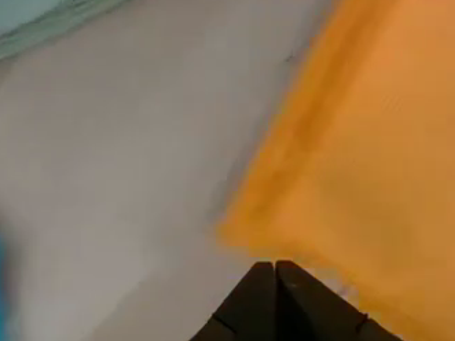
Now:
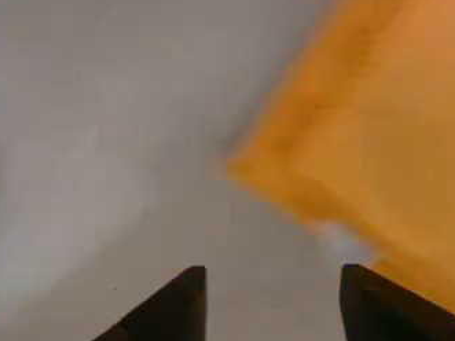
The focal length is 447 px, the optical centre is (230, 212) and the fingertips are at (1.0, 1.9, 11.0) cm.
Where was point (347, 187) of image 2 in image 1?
[317, 239]
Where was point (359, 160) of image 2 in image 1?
[324, 214]
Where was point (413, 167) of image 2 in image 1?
[369, 214]
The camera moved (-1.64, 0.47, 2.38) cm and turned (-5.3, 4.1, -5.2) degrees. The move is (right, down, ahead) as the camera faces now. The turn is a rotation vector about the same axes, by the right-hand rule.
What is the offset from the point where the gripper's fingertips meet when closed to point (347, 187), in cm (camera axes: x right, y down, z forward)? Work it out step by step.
Same point in image 1: (317, 239)
Lens distortion: small
Without the rotation = (317, 239) rotated by (5.3, -4.1, 5.2) degrees = (283, 204)
Disparity in x = 283 − 347 = -64 px
Pixels from centre = 283 − 230 = 53 px
Depth = (focal length × move right − pixels from centre × move ahead) ÷ disparity = (447 × (-1.64) − 53 × 2.38) ÷ (-64) = (-733.08 − 126.14) ÷ (-64) = -859.22 ÷ (-64) = 13.4 cm
Right of the camera = (x − centre x) × depth ÷ focal length = (347 − 230) × 13.4 ÷ 447 = 3.5 cm
Down from the camera = (y − centre y) × depth ÷ focal length = (187 − 212) × 13.4 ÷ 447 = -0.7 cm
From the fingertips = (right, down, depth) − fingertips = (3.5, -0.7, 13.4) − (1.0, 1.9, 11.0) = (2.5, -2.6, 2.4) cm
Is that point where the fingertips would close? no
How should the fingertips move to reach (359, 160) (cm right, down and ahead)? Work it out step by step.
Same point in image 1: (324, 214)
Lens distortion: small
Without the rotation = (324, 214) rotated by (5.3, -4.1, 5.2) degrees = (293, 180)
Disparity in x = 293 − 359 = -66 px
Pixels from centre = 293 − 230 = 63 px
Depth = (focal length × move right − pixels from centre × move ahead) ÷ disparity = (447 × (-1.64) − 63 × 2.38) ÷ (-66) = (-733.08 − 149.94) ÷ (-66) = -883.02 ÷ (-66) = 13.4 cm
Right of the camera = (x − centre x) × depth ÷ focal length = (359 − 230) × 13.4 ÷ 447 = 3.9 cm
Down from the camera = (y − centre y) × depth ÷ focal length = (160 − 212) × 13.4 ÷ 447 = -1.6 cm
From the fingertips = (right, down, depth) − fingertips = (3.9, -1.6, 13.4) − (1.0, 1.9, 11.0) = (2.9, -3.5, 2.4) cm
Is that point where the fingertips would close? no
